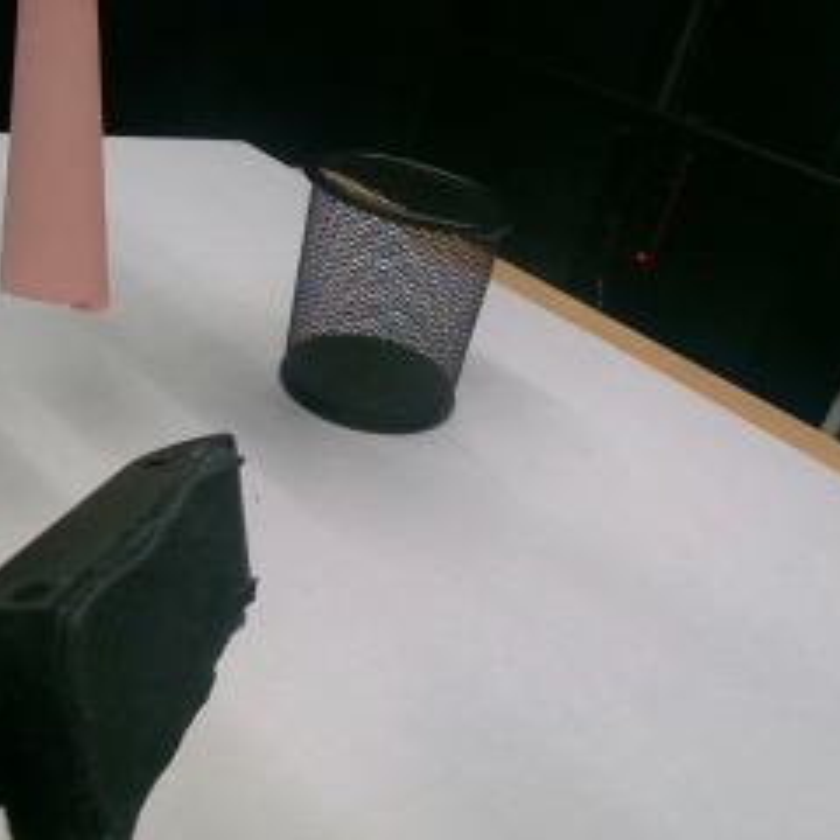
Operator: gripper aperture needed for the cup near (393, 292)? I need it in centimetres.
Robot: 7.8 centimetres, roughly.
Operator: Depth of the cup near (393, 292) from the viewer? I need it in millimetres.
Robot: Close to 303 millimetres.
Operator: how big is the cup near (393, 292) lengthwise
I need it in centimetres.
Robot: Around 12.5 centimetres long.
